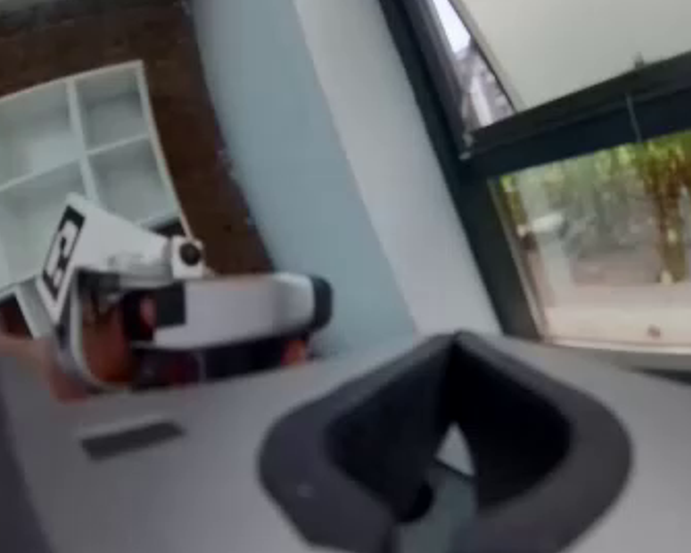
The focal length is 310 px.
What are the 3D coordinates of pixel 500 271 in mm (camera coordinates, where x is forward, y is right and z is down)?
(788, 414, 2)

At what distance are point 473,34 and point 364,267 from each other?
722 millimetres

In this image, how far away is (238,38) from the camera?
0.855 meters

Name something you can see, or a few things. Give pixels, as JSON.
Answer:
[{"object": "white shelf", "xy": [31, 147]}]

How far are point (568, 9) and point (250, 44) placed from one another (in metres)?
0.909

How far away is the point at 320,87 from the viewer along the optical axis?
0.562 meters

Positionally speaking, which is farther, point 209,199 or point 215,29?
point 209,199

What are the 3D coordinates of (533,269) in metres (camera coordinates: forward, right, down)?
(0.947, 0.631, 0.004)

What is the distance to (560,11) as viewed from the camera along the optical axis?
0.450 meters

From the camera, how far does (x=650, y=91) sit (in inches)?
10.41

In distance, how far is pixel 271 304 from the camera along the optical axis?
5.20 inches

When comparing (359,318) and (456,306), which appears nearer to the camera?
(456,306)

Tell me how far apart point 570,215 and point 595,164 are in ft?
0.625

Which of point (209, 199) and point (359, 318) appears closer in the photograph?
point (359, 318)

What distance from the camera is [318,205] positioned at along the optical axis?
0.815 meters

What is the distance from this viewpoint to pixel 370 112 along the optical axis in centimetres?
61.8

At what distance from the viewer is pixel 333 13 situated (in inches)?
21.75

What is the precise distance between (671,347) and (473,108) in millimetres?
931
